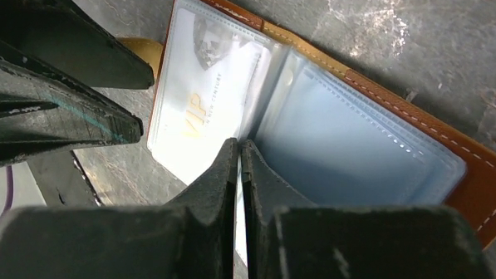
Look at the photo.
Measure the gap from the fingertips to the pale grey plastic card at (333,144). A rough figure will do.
0.05 m
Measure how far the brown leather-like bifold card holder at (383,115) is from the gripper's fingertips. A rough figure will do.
0.07 m
